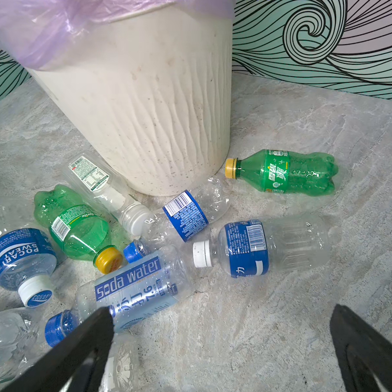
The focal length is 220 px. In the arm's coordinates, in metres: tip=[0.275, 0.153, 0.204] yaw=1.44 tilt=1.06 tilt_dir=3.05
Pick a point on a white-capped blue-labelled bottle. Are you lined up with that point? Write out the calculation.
White-capped blue-labelled bottle: at (258, 247)
Spot straight below the gripper: (230, 339)
Offset right in the image ≈ 0.037 m
Offset up in the image ≈ 0.081 m
Image right, in the arm's axes = (cos(yaw), sin(yaw)) = (cos(1.44), sin(1.44)) = (0.130, 0.991)
Image up, in the arm's axes = (-sin(yaw), cos(yaw)) = (-0.991, 0.130)
Move = offset right × image right + offset up × image up = 0.037 × (0.130, 0.991) + 0.081 × (-0.991, 0.130) = (-0.075, 0.047) m
New position = tip + move = (0.275, 0.153) + (-0.075, 0.047) = (0.200, 0.200) m
Length of the move = √((-0.075)² + 0.047²) = 0.089 m
Lined up (within 0.02 m)? 0.089 ≥ 0.02, so no
